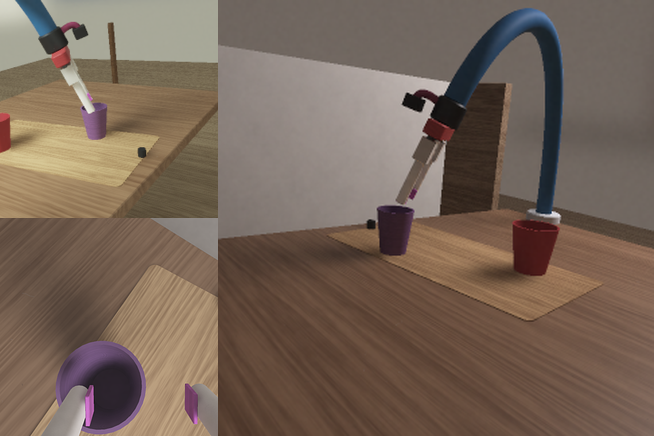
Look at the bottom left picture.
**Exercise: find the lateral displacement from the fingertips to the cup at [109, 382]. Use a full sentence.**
I need to move sideways to line up with the cup at [109, 382], and the move is 26 millimetres to the left.

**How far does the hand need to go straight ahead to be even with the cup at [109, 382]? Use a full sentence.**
Moving straight along its axis, the tool tip reaches the level of the cup at [109, 382] after 89 millimetres.

